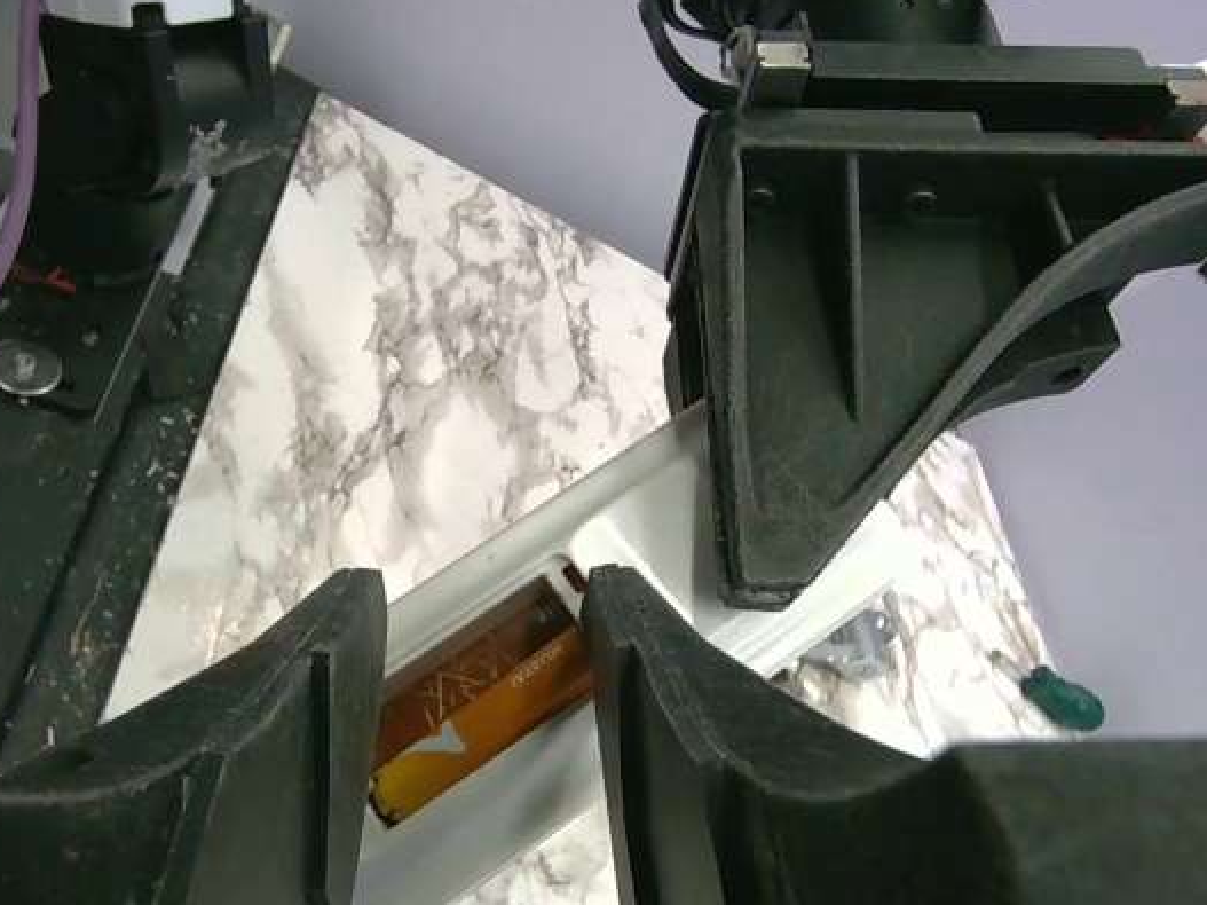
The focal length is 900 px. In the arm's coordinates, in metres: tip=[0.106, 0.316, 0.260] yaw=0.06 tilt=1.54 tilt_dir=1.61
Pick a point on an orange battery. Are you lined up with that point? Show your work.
Orange battery: pixel (548, 683)
Spot straight below the gripper: (462, 610)
Offset right in the image: about 0.013 m
Offset up in the image: about -0.013 m
Image right, in the arm's axes = (cos(yaw), sin(yaw)) = (cos(0.06), sin(0.06)) = (0.998, 0.060)
Image up, in the arm's axes = (-sin(yaw), cos(yaw)) = (-0.060, 0.998)
Move = offset right * image right + offset up * image up = 0.013 * (0.998, 0.060) + (-0.013) * (-0.060, 0.998) = (0.014, -0.012) m
Goal = tip + move = (0.106, 0.316) + (0.014, -0.012) = (0.120, 0.304) m
Distance to move = sqrt(0.014^2 + (-0.012)^2) = 0.018 m
Lined up (within 0.02 m)? 0.018 < 0.02, so yes
